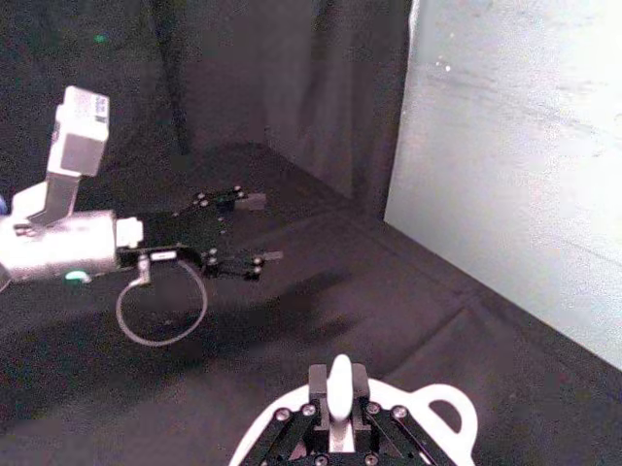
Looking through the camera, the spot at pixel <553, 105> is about 25.0 in away.
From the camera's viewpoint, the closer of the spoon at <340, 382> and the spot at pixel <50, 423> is the spoon at <340, 382>.
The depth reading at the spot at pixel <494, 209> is 30.8 in.
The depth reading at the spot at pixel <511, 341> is 16.8 in.
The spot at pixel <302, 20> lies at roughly 29.1 in from the camera.
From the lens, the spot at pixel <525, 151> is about 27.3 in away.
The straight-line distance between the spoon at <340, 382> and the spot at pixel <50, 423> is 12.7 in.
